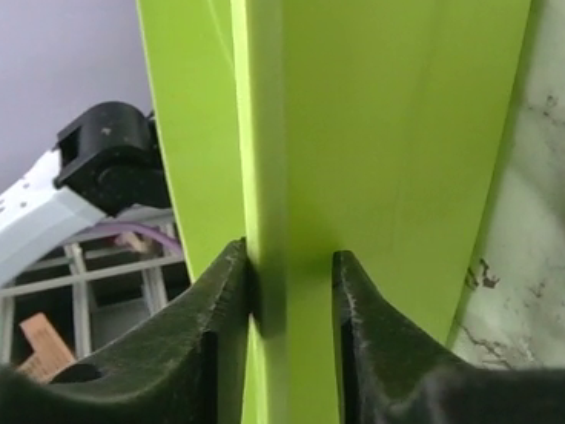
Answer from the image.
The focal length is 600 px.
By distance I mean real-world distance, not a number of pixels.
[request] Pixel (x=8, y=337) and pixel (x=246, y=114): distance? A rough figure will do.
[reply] Roughly 2.17 m
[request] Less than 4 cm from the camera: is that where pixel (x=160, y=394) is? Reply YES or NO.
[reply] NO
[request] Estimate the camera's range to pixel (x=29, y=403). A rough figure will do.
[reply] Roughly 0.04 m
